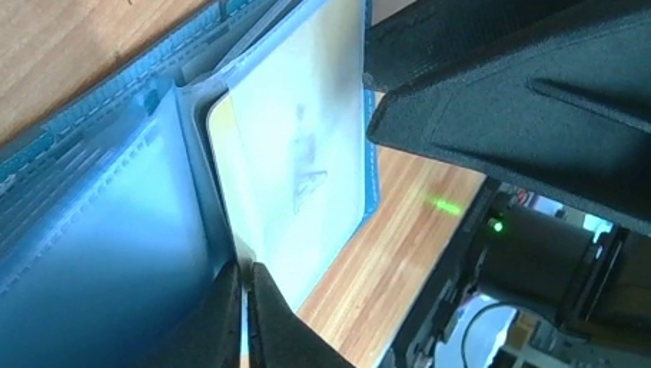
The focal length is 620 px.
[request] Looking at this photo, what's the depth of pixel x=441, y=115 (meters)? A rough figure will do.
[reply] It's about 0.14 meters away.
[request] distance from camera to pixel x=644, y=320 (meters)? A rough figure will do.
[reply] I'd estimate 0.33 meters.
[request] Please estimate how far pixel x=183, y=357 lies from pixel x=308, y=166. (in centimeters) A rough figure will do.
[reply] About 9 centimeters, straight-line.
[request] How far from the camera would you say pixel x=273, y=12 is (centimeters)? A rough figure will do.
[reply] About 13 centimeters from the camera.
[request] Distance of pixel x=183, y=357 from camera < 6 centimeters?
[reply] no
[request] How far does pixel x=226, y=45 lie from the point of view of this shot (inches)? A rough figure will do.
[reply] Roughly 5 inches from the viewpoint.
